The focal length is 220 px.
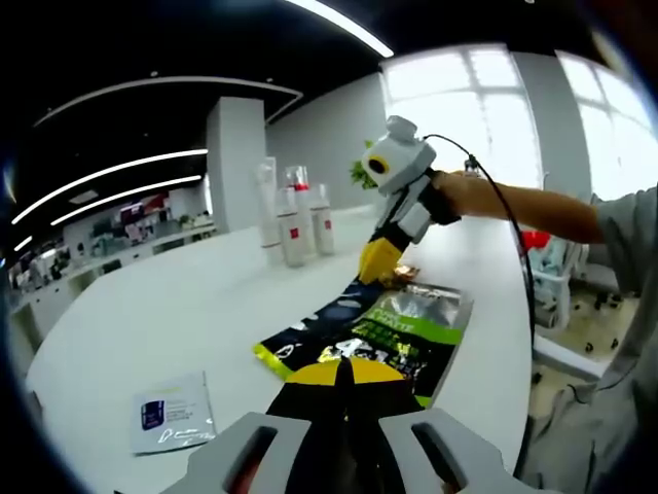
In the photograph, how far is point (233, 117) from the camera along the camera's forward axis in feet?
7.37

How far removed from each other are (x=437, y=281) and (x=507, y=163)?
7.375 ft

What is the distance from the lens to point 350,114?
7.955 feet

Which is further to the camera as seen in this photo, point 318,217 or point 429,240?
point 429,240

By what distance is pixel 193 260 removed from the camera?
1.553 ft

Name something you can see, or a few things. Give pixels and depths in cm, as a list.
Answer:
- standing bottles (293, 221): 31.9 cm
- green-and-black foil pouch (406, 321): 15.2 cm
- white table (165, 309): 21.2 cm

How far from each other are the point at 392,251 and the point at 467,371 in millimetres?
134

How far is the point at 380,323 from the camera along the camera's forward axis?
6.06 inches

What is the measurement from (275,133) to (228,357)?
422.3 cm

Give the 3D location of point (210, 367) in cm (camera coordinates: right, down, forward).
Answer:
(-9.2, 7.6, 12.1)

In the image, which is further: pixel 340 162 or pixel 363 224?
pixel 340 162

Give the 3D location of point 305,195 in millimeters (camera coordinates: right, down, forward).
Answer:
(-59, -113, 365)

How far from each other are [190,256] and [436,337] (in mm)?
660

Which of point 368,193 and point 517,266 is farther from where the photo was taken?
point 368,193

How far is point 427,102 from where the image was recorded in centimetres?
180.2

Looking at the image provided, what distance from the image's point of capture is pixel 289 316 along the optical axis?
0.19 m

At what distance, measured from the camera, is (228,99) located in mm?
2099

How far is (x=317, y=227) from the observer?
369 millimetres
